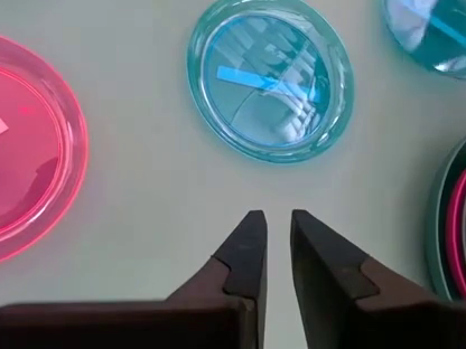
- I need to know whether the translucent cyan plate at (x=270, y=75) is too wide for fingers that open to 7 centimeters. Is it?
Options: No | Yes
- Yes
- what move in the camera's directions, left/right, up/down and forward/back, gets the translucent cyan plate at (x=270, y=75) to where the hot pink plate at (x=455, y=256) is?
Options: left by 16.9 centimeters, down by 16.7 centimeters, back by 0.6 centimeters | left by 16.9 centimeters, up by 16.7 centimeters, back by 0.6 centimeters | right by 16.9 centimeters, up by 16.7 centimeters, back by 0.6 centimeters | right by 16.9 centimeters, down by 16.7 centimeters, back by 0.6 centimeters
- right by 16.9 centimeters, down by 16.7 centimeters, back by 0.6 centimeters
